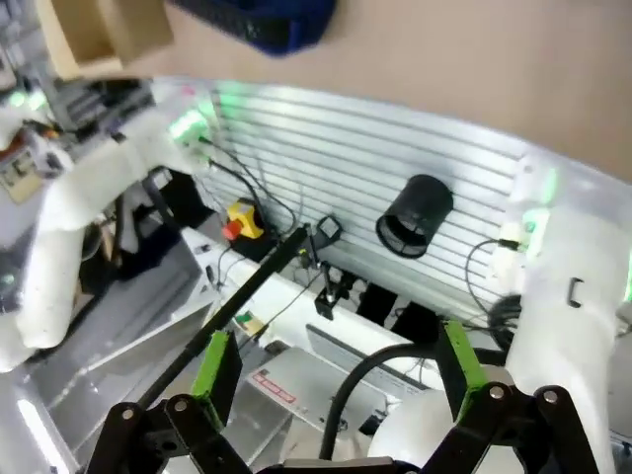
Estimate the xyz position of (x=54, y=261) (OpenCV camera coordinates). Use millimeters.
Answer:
(-493, 29, 554)

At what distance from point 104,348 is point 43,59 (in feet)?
9.041

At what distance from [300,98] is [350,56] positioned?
0.270 meters

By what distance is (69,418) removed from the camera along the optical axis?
8.587ft

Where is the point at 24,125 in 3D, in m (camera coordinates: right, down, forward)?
(-1.707, -0.702, 1.517)

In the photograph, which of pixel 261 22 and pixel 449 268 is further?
pixel 449 268

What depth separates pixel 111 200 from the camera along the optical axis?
2.034 feet

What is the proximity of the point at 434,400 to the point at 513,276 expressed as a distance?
32.9 centimetres

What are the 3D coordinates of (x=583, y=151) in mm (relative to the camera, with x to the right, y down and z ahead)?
(204, -72, 215)

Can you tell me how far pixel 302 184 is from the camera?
0.701 meters

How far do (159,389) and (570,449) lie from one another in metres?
0.490

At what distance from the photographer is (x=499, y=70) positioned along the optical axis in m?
0.219

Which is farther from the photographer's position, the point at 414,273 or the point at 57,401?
the point at 57,401

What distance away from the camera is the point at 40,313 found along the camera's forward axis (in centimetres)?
53.9

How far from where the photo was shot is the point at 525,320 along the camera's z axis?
0.313 meters

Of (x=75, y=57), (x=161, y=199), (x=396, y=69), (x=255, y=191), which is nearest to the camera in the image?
(x=396, y=69)

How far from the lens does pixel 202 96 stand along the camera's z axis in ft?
2.225

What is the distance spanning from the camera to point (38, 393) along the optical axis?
278.5 centimetres

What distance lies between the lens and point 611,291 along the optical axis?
27.9 centimetres

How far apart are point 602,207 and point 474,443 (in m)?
0.396

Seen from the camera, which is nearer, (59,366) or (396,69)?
(396,69)

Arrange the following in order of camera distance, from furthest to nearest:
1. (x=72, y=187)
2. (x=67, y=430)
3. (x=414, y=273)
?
(x=67, y=430), (x=414, y=273), (x=72, y=187)

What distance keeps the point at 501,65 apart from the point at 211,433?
0.909 feet
